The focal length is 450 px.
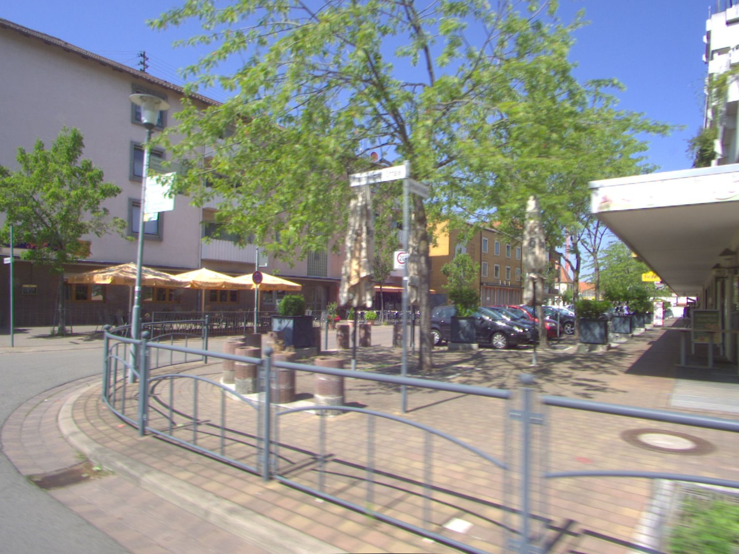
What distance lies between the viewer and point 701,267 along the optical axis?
16390mm

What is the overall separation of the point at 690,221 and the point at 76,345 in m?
16.6

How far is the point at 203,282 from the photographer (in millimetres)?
18719

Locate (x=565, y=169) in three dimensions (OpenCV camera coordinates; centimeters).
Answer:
(257, -135, 587)

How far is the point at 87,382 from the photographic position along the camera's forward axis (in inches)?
318

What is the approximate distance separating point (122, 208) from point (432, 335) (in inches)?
800

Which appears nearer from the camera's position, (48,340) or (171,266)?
(48,340)

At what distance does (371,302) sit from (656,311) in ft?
88.5

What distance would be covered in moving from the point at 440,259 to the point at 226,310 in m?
28.9

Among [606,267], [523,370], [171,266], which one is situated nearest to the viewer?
[523,370]

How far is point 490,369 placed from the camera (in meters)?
8.85

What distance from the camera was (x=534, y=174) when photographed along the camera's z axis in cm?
628

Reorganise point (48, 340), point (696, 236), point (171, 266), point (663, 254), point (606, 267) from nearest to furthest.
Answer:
point (696, 236)
point (663, 254)
point (48, 340)
point (171, 266)
point (606, 267)

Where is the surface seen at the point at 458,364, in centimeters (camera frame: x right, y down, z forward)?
(190, 179, 954)

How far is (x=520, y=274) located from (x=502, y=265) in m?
5.74

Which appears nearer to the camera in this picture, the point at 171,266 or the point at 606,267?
the point at 171,266

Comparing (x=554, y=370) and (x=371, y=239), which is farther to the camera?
(x=554, y=370)

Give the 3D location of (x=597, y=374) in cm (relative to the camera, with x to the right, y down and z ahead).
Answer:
(422, 174, 820)

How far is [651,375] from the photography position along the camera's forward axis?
819 centimetres

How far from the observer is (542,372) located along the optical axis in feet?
28.1

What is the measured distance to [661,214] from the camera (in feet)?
23.3

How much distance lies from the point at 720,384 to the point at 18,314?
2445 cm

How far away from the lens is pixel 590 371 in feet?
28.0
